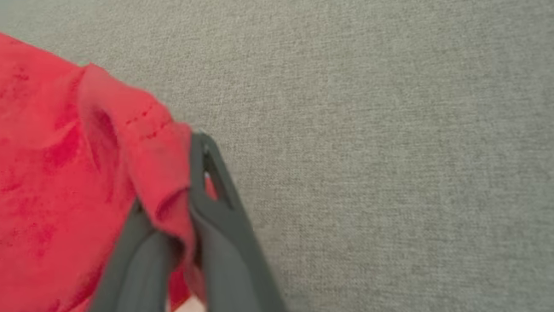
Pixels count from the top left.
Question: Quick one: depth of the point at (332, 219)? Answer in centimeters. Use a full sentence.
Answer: From the lens, the point at (332, 219) is about 18.7 centimeters away.

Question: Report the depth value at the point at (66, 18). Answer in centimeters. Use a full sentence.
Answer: Along the camera's viewing axis, the point at (66, 18) is 33.4 centimeters out.

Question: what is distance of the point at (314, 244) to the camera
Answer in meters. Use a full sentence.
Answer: From the viewpoint of this photo, the point at (314, 244) is 0.183 meters away.

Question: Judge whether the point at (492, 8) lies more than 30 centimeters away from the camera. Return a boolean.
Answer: false

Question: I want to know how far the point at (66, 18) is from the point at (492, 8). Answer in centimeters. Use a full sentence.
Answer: The actual distance between the point at (66, 18) and the point at (492, 8) is close to 31.0 centimeters.

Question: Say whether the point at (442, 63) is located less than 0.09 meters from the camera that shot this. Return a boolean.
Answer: false

